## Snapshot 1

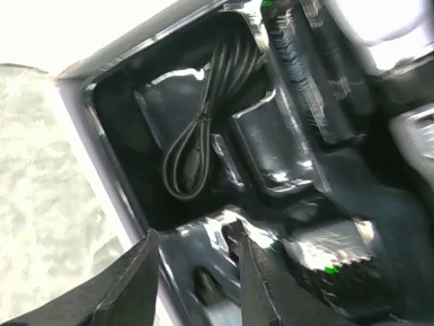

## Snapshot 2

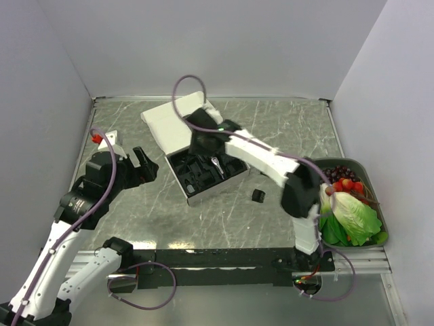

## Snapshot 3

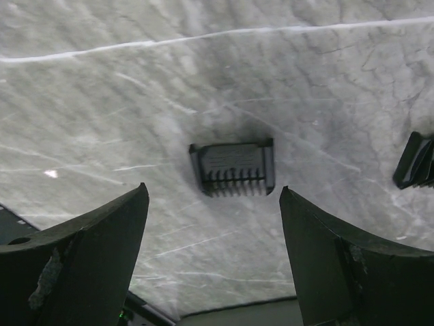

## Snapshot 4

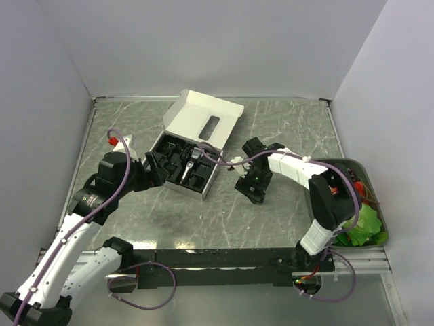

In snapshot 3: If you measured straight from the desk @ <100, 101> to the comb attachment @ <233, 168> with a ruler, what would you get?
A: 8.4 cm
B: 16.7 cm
A
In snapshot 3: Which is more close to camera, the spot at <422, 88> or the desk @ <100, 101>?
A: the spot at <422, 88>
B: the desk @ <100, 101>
A
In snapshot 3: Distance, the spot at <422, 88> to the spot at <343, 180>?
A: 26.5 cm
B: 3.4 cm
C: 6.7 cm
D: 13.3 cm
C
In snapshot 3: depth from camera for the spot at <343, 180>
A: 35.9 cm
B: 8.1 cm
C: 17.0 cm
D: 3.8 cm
C
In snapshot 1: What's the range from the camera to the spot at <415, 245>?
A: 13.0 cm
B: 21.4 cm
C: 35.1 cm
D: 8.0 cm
B
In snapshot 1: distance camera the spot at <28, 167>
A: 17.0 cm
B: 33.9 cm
B
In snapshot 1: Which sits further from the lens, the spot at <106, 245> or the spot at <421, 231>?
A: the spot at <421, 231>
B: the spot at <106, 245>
B
